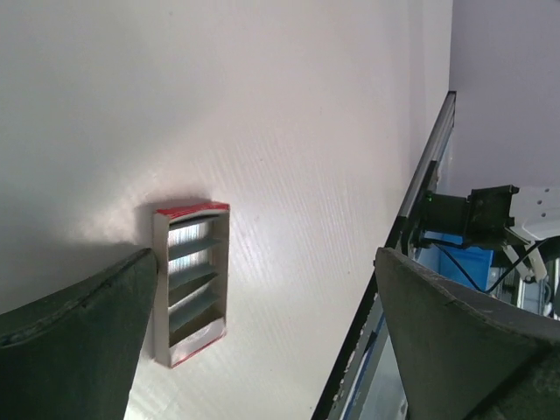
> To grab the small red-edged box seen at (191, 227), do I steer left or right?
Left.
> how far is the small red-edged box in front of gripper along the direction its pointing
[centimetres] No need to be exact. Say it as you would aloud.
Two centimetres.
